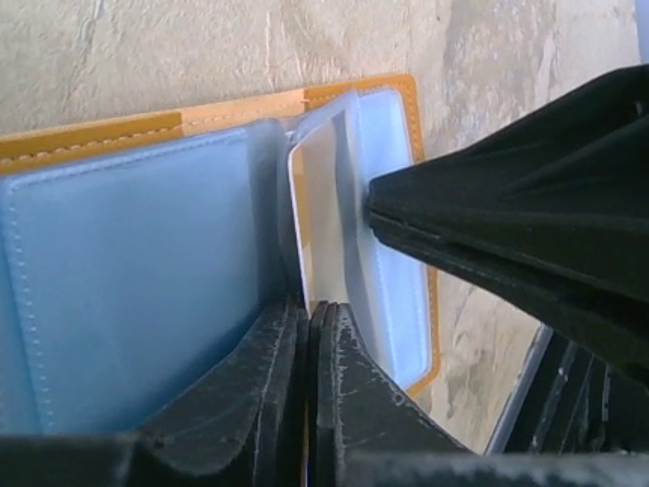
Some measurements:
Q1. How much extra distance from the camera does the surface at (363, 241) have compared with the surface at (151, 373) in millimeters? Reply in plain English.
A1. The camera's distance to the surface at (363, 241) is greater than its distance to the surface at (151, 373) by 62 millimeters.

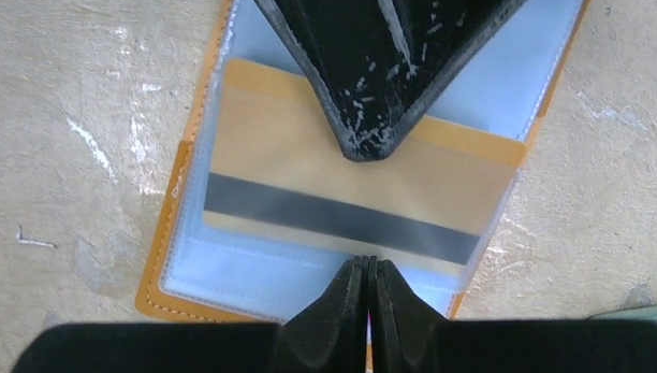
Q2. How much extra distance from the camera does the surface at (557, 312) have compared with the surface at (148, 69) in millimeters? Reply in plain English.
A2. The camera's distance to the surface at (557, 312) is greater than its distance to the surface at (148, 69) by 28 millimeters.

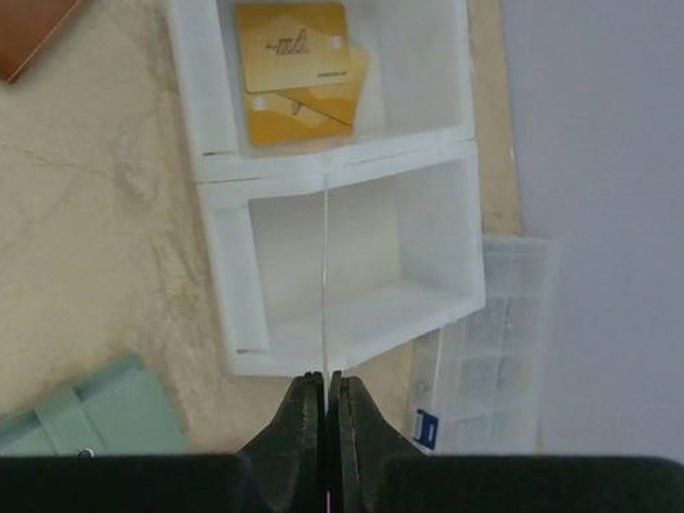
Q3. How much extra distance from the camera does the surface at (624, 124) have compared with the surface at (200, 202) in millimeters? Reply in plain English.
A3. The camera's distance to the surface at (624, 124) is greater than its distance to the surface at (200, 202) by 119 millimeters.

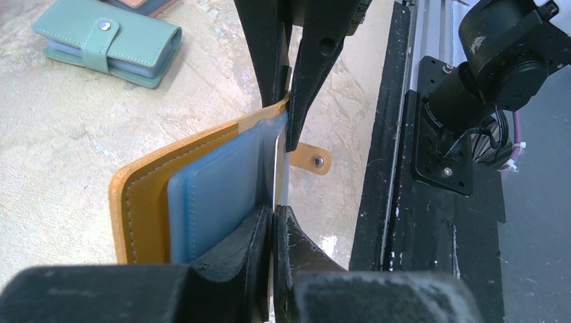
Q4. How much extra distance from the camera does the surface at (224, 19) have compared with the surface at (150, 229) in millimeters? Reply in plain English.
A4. The camera's distance to the surface at (224, 19) is greater than its distance to the surface at (150, 229) by 268 millimeters.

